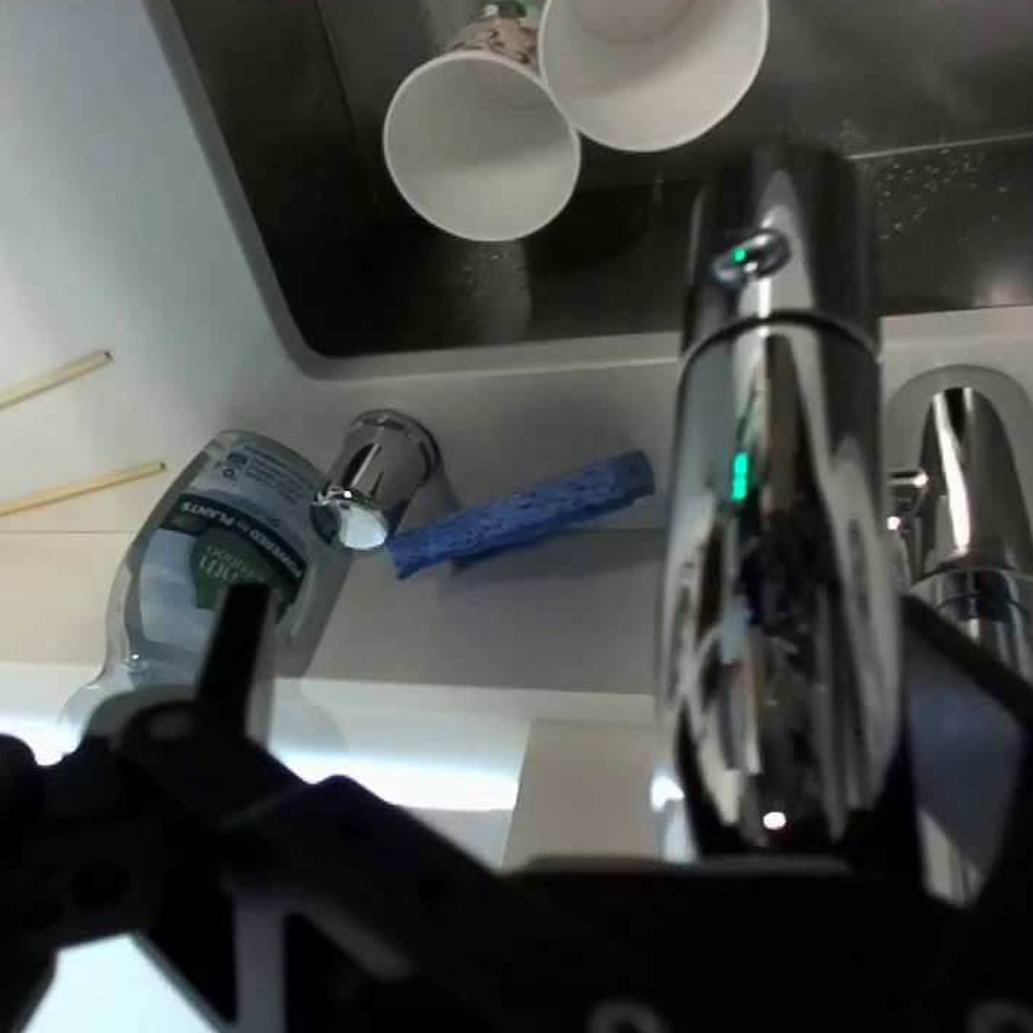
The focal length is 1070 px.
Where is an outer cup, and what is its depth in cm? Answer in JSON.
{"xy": [650, 44], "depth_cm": 50.8}
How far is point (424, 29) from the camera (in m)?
0.560
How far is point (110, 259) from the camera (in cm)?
50.0
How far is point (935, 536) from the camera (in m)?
0.366
